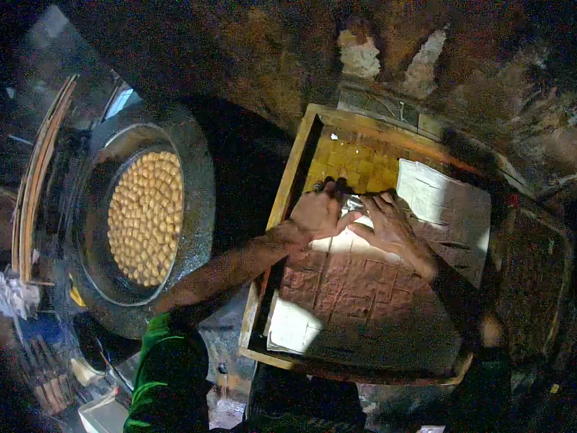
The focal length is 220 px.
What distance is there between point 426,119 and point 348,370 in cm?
88.3

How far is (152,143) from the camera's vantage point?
102.9cm

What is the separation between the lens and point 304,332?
44.1 cm

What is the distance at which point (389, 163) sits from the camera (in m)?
0.484

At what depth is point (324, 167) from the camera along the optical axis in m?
0.497

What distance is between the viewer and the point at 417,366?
0.401m

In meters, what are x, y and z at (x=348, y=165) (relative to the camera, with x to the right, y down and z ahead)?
(0.138, -0.119, 0.492)

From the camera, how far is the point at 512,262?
0.384 metres

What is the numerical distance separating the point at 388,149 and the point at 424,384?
2.128ft

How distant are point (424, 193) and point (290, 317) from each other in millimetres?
422

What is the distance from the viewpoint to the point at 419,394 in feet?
1.266

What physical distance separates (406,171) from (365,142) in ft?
0.399

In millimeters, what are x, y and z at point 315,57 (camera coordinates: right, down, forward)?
(90, -645, 726)

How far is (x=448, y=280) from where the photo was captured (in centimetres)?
41.7

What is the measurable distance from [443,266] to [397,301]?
145 mm

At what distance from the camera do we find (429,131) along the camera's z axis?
2.226 feet

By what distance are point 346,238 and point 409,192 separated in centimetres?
18.4

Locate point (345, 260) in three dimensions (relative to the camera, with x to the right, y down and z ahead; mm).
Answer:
(117, 93, 446)
